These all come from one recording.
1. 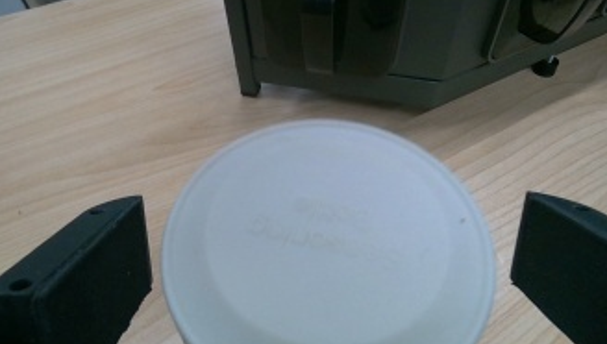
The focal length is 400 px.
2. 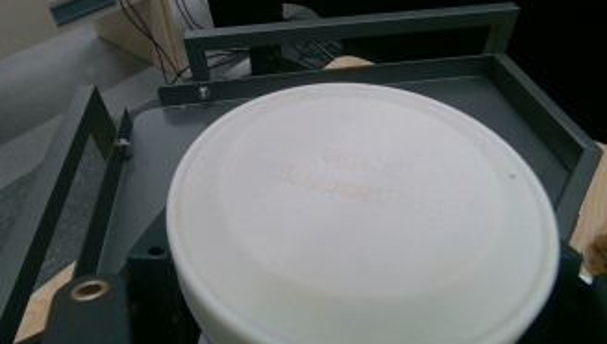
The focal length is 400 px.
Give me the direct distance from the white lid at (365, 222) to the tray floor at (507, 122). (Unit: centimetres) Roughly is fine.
~29 centimetres
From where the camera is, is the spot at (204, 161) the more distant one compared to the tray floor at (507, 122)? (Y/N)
N
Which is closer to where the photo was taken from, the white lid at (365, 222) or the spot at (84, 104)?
the white lid at (365, 222)
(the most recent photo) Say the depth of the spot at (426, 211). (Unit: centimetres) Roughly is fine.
~8 centimetres
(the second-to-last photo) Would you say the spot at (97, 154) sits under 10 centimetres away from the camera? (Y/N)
N
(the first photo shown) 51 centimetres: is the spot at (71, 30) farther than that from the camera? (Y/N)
N
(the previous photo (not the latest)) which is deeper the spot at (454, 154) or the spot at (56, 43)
the spot at (56, 43)
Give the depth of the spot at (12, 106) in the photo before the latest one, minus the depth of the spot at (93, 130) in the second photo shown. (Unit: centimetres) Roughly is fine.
4 centimetres
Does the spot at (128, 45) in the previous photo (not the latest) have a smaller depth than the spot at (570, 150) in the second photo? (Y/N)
N
